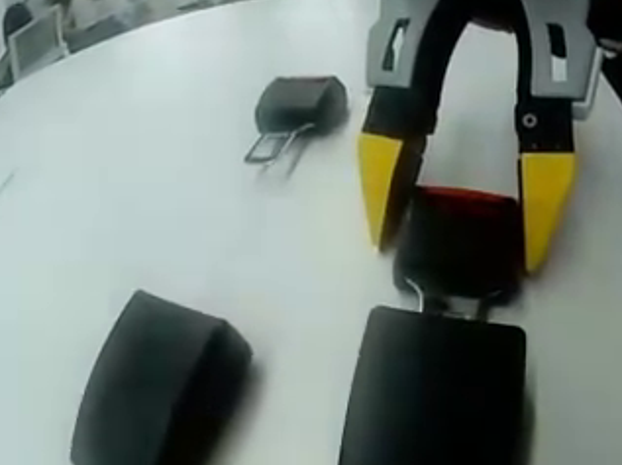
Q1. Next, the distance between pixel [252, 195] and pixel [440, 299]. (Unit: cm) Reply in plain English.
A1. It comes to 12.5 centimeters.

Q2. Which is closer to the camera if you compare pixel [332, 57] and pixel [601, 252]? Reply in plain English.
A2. I'd say pixel [601, 252].

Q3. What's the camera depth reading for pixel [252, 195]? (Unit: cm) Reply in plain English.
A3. Somewhere near 23.5 centimeters.

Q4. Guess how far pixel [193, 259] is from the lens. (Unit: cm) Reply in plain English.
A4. 20.8 centimeters, roughly.

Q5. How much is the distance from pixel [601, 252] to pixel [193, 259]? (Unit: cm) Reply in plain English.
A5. I get 20.3 centimeters.

